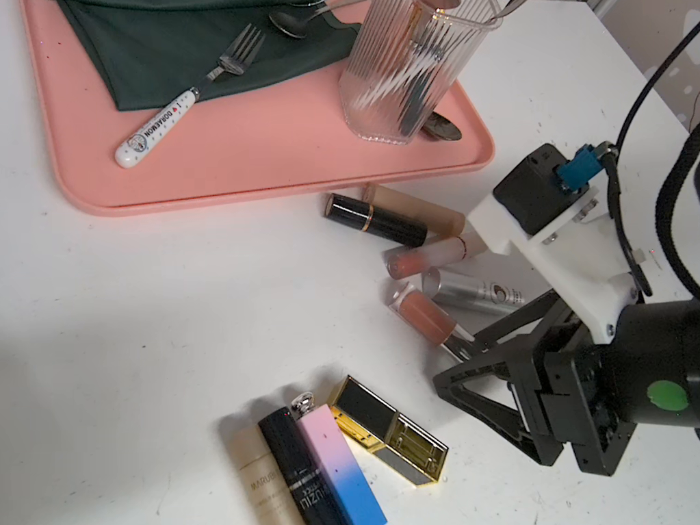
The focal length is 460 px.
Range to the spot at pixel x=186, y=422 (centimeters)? That's 24.6cm.
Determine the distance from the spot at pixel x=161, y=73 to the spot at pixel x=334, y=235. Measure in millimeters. Straight line: 177mm.
